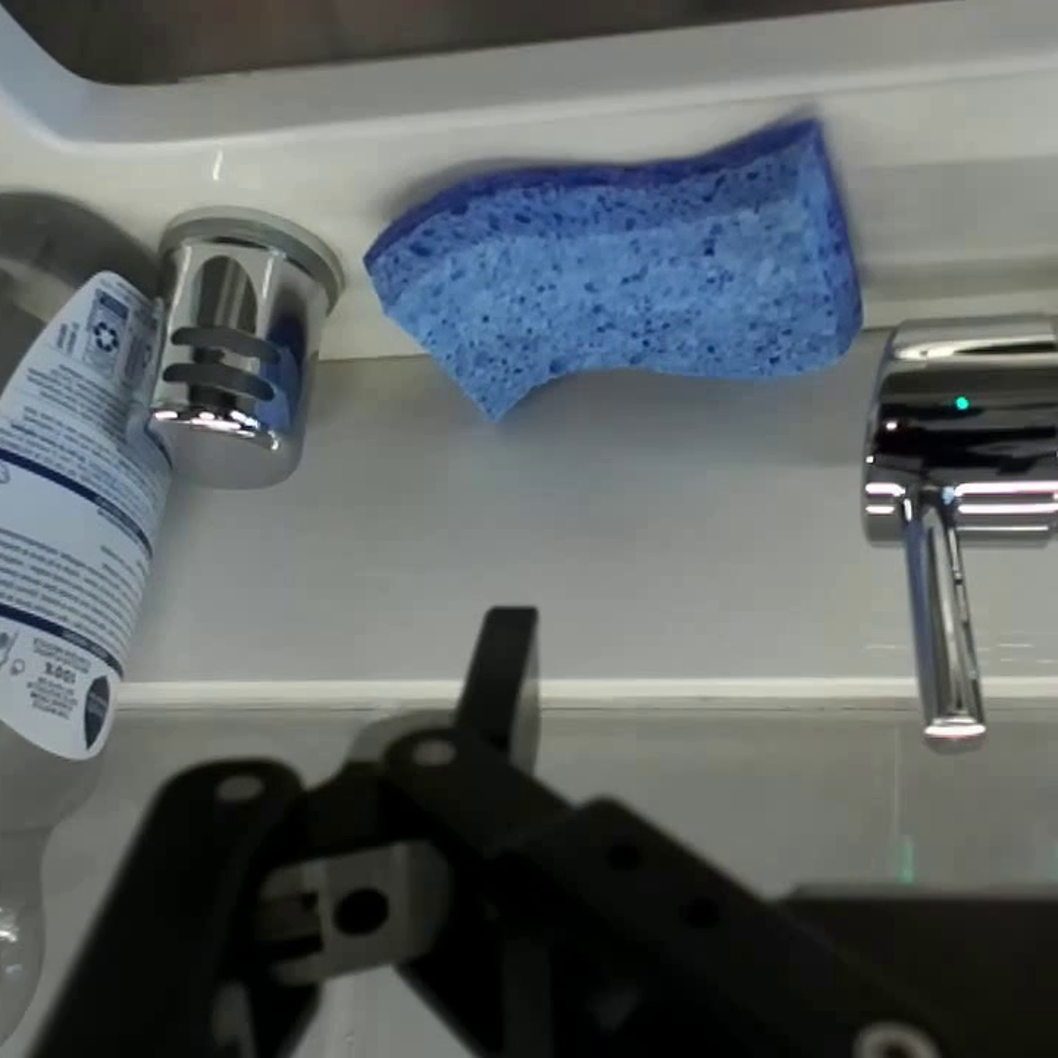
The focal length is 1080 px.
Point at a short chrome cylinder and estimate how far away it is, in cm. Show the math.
Position in the image: (238, 353)
Endpoints: (235, 488), (255, 211)
Size in the image = sqrt((255 - 235)**2 + (488 - 211)**2) = 278 px
Physical size ~ 6.9 cm
Depth = focal length * physical size / size in the image = 1080 * 6.9 / 278 = 26.8 cm
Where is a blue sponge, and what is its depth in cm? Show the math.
Position in the image: (628, 272)
Endpoints: (390, 317), (849, 236)
Size in the image = sqrt((849 - 390)**2 + (317 - 236)**2) = 466 px
Physical size ~ 10.9 cm
Depth = focal length * physical size / size in the image = 1080 * 10.9 / 466 = 25.3 cm
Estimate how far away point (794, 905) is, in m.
0.094
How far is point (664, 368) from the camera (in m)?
0.289
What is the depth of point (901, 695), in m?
0.268
